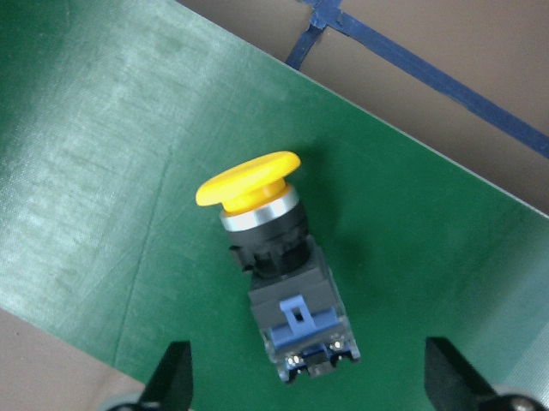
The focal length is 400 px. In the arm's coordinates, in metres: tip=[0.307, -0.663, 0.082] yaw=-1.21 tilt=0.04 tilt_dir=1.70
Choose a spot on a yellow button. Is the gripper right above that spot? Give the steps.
Yellow button: pixel (254, 183)
Going straight down, the gripper lands at: (305, 348)
Gap right in the image ≈ -0.017 m
Gap up in the image ≈ 0.067 m
Image right, in the arm's axes = (cos(yaw), sin(yaw)) = (cos(-1.21), sin(-1.21)) = (0.353, -0.936)
Image up, in the arm's axes = (-sin(yaw), cos(yaw)) = (0.936, 0.353)
Move = gap right · image right + gap up · image up = -0.017 · (0.353, -0.936) + 0.067 · (0.936, 0.353) = (0.057, 0.040) m
Goal = tip + move = (0.307, -0.663) + (0.057, 0.040) = (0.364, -0.623) m
Length of the move = √(0.057² + 0.040²) = 0.070 m
Lined up (within 0.02 m)? 0.070 ≥ 0.02, so no
